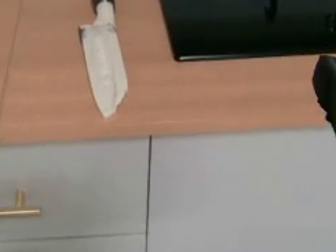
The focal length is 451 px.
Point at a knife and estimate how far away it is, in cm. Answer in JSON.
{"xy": [105, 57], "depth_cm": 51.2}
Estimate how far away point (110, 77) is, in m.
0.486
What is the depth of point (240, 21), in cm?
57.8
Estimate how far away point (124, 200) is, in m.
0.567
